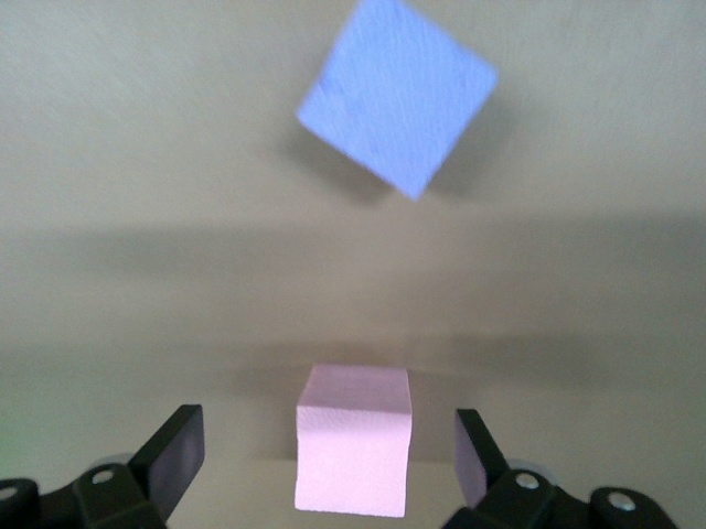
Need to move the gripper away from the light blue block at x=398, y=90 — which way sideways should it go?
Answer:
left
Does the distance from the fingertips to the pink block at x=354, y=408, in a straight line, come to at most 4.1 cm?
Answer:
no
Should the gripper move up or down in the image if it needs to get away from the light blue block at x=398, y=90?
Answer:
down
Is 0.7 cm of forward travel too little to carry the fingertips to the point where they line up with the light blue block at x=398, y=90?
Answer:
yes
